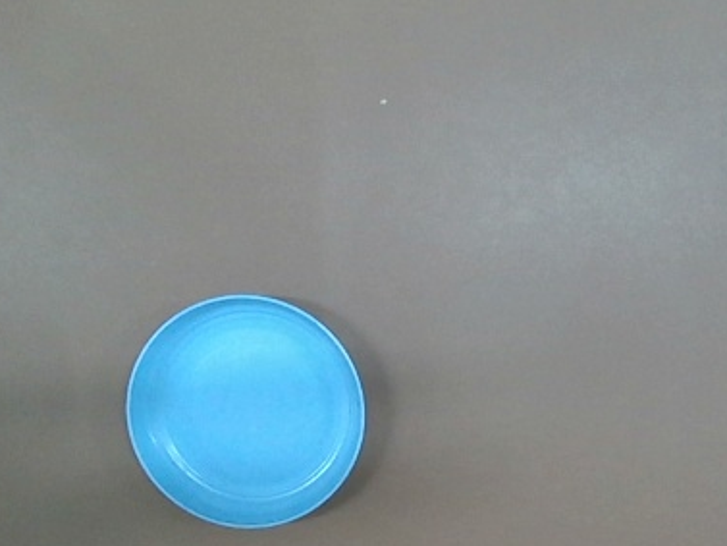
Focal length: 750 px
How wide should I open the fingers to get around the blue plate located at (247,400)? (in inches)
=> approx. 7.7 in
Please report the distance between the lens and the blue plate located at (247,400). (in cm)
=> approx. 63.6 cm
